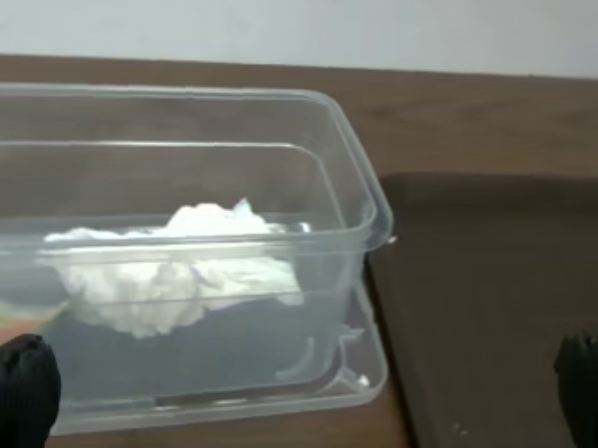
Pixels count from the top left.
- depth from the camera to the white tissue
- 22.9 cm
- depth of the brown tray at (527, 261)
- 37.8 cm
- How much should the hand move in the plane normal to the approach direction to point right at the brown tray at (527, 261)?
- right 14.6 cm, down 15.6 cm
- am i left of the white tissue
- no
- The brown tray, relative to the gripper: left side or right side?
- right
